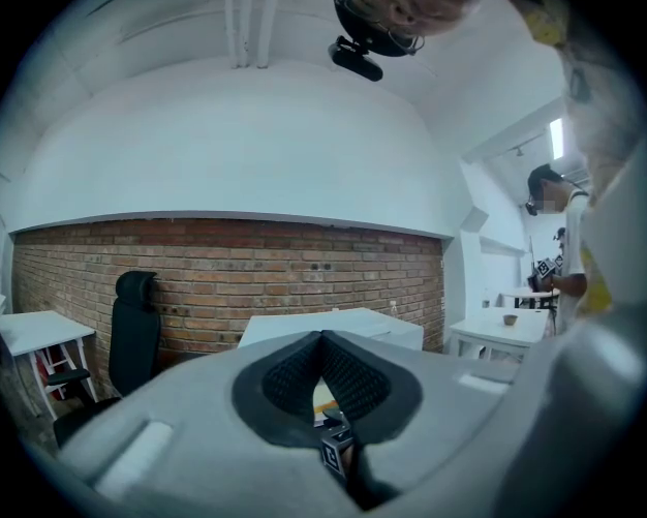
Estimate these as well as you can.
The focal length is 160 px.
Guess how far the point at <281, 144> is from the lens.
approx. 71.1 cm
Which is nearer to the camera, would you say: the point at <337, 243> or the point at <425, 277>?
the point at <337, 243>
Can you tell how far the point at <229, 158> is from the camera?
approx. 62.5 cm
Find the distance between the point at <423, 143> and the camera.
approx. 111.7 cm
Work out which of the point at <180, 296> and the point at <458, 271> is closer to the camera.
the point at <180, 296>
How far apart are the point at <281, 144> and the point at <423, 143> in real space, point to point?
approx. 132.7 cm
